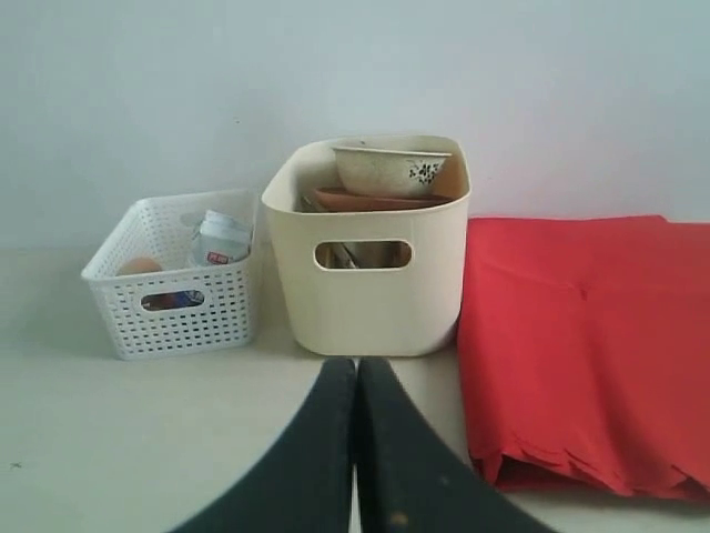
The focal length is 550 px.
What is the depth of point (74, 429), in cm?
43.8
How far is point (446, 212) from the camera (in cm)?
41.8
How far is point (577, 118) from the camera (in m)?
0.625
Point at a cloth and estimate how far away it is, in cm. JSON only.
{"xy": [585, 322], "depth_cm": 48.8}
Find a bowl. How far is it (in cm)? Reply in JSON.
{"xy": [371, 171], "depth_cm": 53.4}
